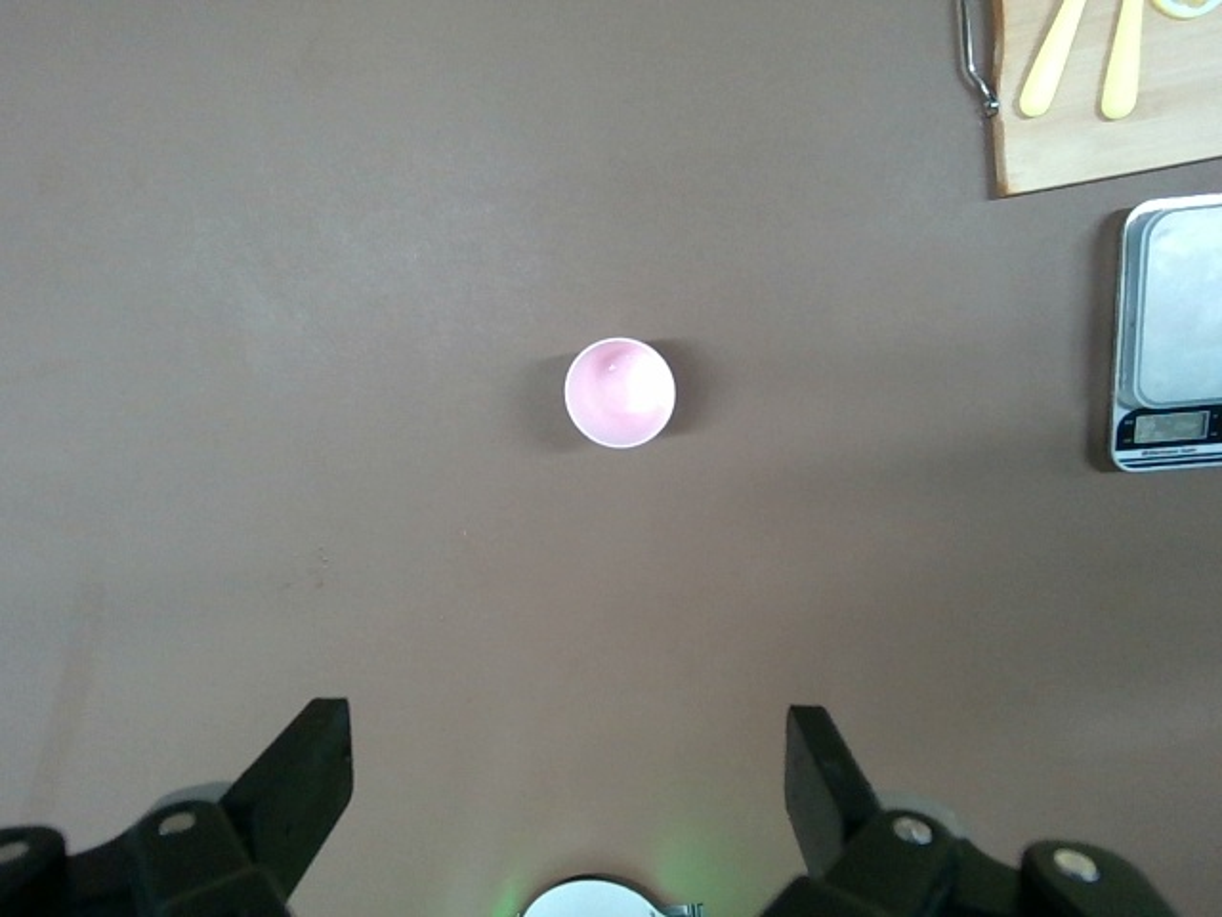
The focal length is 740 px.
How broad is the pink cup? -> 8.2 cm or so.
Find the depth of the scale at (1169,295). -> Somewhere near 53.3 cm.
